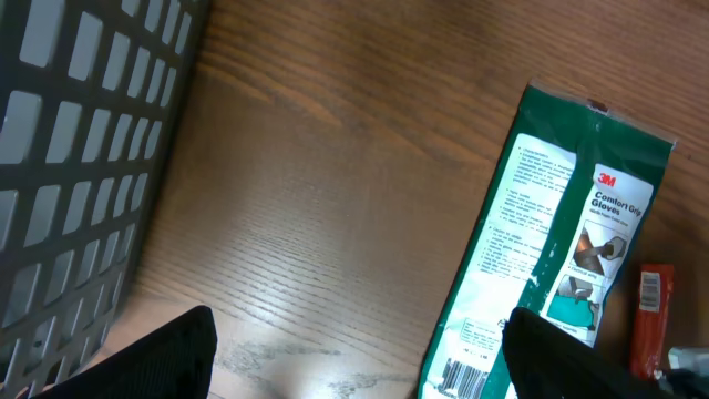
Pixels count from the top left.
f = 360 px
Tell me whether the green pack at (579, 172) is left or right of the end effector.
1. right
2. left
1. right
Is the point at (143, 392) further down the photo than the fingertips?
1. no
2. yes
2. yes
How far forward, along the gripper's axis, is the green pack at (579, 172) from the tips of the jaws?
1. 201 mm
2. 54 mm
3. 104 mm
1. 201 mm
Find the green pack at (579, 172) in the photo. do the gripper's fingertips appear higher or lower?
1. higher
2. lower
2. lower
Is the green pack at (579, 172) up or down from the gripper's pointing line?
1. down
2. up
1. down
